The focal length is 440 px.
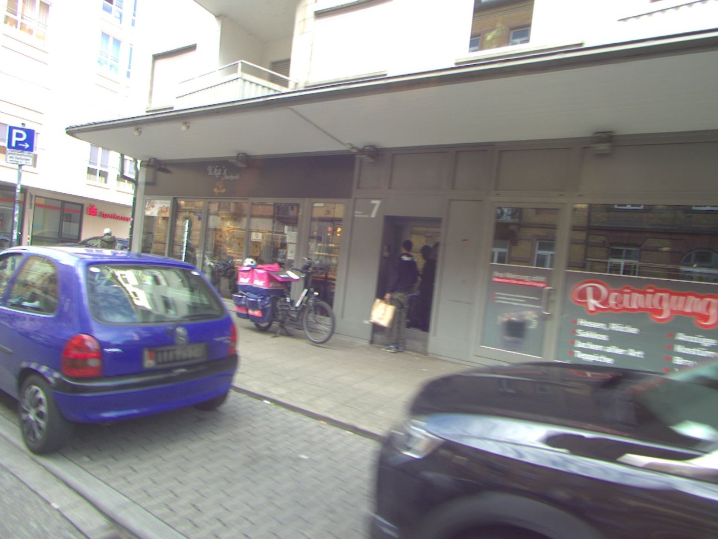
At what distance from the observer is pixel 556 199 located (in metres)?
6.41

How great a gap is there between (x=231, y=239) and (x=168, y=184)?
3.20 metres

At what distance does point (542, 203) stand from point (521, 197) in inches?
12.3

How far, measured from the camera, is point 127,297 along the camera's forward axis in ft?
14.3

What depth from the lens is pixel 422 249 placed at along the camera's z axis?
980cm

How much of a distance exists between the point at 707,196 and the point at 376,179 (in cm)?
476

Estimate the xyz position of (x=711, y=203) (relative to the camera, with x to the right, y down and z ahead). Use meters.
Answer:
(4.31, -0.77, 5.48)

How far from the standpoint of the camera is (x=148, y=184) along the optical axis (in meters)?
11.5

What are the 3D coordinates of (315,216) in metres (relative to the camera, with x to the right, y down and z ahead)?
(-0.85, -1.00, 8.70)

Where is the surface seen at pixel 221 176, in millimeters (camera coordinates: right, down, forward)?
(-3123, -2026, 10102)

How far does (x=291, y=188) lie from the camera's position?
8.93m

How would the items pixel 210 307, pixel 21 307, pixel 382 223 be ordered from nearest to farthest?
pixel 21 307 < pixel 210 307 < pixel 382 223

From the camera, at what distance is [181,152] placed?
10278mm

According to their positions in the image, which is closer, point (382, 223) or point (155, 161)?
point (382, 223)

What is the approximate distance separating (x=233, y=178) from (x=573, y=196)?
272 inches

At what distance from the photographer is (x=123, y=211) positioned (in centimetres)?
2733

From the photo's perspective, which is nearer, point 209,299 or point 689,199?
point 209,299

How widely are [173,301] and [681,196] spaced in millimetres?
6211

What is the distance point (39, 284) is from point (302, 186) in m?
5.54

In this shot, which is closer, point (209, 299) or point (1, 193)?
point (209, 299)

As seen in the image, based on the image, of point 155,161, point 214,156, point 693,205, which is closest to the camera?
point 693,205

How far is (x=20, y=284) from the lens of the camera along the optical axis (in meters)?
3.55

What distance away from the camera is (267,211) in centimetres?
1561
